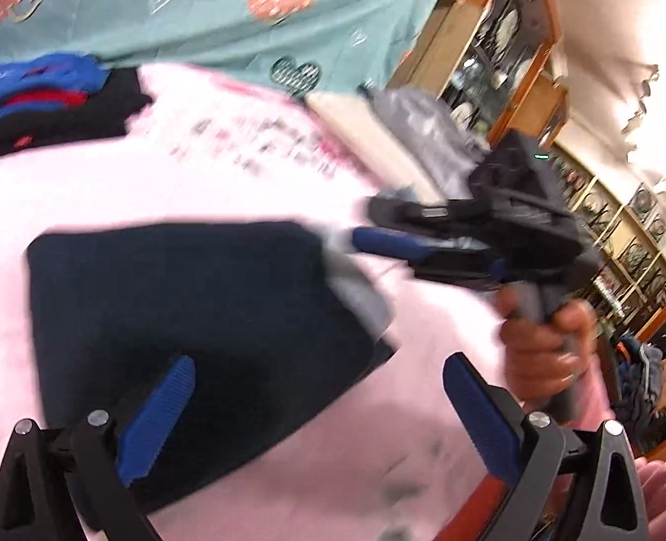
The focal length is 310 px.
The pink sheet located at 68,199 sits 0.21 m from the camera.
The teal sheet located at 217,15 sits 0.43 m from the camera.
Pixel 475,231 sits 0.15 m from the camera.
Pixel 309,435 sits 0.17 m from the camera.
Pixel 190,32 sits 0.43 m from the camera.
